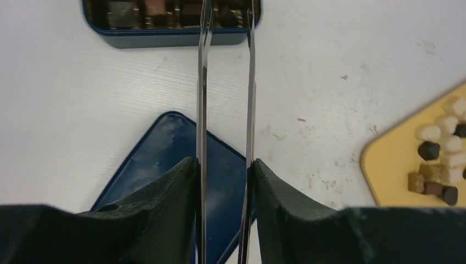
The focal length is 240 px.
Question: If an object at the centre and the yellow tray seen at x=390, y=159 were listed from right to left, would the yellow tray seen at x=390, y=159 be listed after or before the centre object?
a. after b. before
Answer: b. before

Question: In an unaltered print of this photo, which half, right or left, should you tell a friend to check for the part of the yellow tray seen at x=390, y=159?
a. left b. right
Answer: b. right

